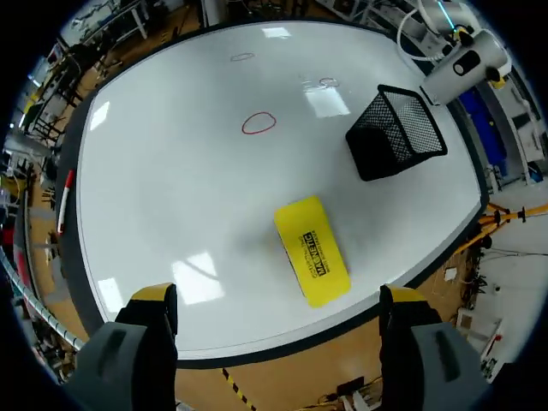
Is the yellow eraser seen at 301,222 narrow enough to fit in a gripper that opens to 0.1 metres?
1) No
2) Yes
2
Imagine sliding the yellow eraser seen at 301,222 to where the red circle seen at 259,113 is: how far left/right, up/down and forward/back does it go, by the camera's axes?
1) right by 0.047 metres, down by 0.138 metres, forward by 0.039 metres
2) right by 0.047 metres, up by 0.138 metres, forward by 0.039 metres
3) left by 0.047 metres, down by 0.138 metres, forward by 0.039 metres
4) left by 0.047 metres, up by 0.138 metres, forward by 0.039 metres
4
